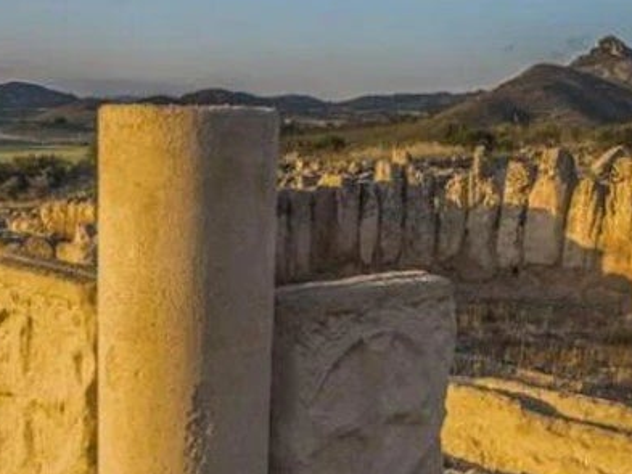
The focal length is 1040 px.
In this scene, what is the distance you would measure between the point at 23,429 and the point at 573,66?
76.8m

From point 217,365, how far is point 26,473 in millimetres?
924

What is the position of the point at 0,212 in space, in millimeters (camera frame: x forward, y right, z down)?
(22283, -6945, -535)

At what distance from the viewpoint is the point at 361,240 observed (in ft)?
49.1

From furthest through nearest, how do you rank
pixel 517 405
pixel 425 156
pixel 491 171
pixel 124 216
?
pixel 425 156, pixel 491 171, pixel 517 405, pixel 124 216

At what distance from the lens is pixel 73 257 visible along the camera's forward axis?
505 inches

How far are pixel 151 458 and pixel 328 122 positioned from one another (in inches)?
2474

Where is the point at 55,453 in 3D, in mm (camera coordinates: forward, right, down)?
(3084, -791, 661)

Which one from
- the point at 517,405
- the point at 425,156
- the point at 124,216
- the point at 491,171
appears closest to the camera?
the point at 124,216

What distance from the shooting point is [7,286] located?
10.6 ft

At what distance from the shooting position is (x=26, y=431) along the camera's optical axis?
10.5 ft

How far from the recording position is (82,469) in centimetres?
298

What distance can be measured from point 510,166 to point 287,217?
3741mm

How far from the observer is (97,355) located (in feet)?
9.49

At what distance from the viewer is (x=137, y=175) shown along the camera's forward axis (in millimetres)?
2692

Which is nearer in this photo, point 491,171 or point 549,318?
point 549,318

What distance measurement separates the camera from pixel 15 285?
3.19m

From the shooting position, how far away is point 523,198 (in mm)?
14968

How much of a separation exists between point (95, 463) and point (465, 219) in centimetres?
1255

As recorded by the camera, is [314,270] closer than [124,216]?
No

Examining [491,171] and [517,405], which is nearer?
[517,405]

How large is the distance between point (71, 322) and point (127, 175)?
533 millimetres

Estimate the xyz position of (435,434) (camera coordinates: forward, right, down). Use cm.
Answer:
(339, 37, 63)
